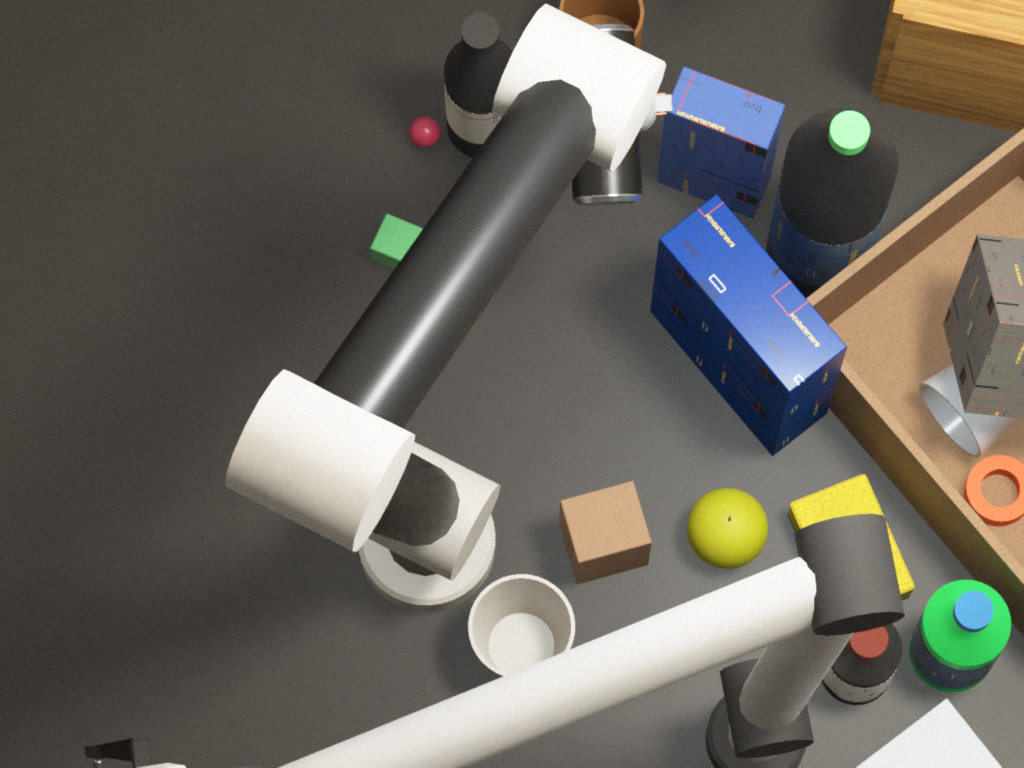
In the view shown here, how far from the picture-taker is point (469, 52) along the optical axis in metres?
3.130

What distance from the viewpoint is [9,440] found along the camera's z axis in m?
3.270

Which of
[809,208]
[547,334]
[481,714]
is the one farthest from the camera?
[547,334]

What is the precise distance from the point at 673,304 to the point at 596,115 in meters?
0.510

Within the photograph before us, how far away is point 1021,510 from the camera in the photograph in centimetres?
323.2

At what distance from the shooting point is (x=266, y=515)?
325.3 cm

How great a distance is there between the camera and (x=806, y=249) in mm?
3179

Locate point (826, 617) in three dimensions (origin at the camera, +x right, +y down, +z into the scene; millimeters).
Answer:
(205, 152, 2591)

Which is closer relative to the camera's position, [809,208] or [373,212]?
[809,208]

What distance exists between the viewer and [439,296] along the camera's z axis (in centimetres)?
259.2

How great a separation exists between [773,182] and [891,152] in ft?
0.855

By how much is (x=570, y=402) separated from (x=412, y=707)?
28.5 cm

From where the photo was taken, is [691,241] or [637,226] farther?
[637,226]

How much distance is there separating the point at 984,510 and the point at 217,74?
29.10 inches

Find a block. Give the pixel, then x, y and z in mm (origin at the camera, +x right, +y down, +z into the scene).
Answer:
(393, 240), at (-98, -118, 3280)

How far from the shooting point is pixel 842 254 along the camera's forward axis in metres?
3.178

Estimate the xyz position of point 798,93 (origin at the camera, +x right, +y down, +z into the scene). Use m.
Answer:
(0.241, -0.245, 3.348)

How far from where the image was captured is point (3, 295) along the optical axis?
330.2 cm

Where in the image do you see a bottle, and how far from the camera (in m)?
(959, 635), 3.087 m
